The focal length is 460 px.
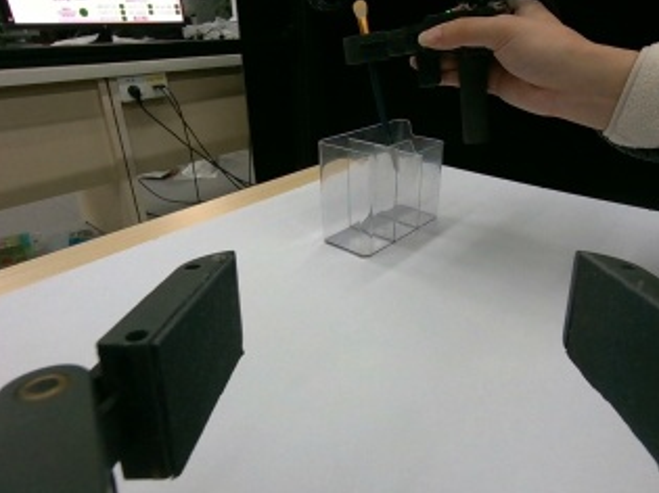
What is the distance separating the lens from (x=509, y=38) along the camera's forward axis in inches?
13.05

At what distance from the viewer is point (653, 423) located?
0.237 ft

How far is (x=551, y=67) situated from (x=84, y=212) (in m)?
2.076

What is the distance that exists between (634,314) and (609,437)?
207 millimetres

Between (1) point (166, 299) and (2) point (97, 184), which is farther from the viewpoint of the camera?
(2) point (97, 184)

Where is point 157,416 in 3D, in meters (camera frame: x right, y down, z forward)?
(-0.026, 0.026, 0.070)

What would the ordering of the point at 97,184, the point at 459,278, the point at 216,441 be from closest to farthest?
the point at 216,441
the point at 459,278
the point at 97,184

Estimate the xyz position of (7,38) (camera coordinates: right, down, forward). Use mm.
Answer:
(-1050, -683, 1574)

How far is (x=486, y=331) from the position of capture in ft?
1.050

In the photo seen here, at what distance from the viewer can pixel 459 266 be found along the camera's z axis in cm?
40.4

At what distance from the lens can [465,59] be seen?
379 millimetres

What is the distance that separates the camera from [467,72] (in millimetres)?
383

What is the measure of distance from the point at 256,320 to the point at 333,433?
121 millimetres

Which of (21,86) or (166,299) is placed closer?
(166,299)

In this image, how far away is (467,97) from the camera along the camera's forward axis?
1.286ft

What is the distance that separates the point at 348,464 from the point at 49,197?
5.110ft

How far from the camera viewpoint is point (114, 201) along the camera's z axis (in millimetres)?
1741

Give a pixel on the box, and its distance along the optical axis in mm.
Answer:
(381, 186), 403 mm
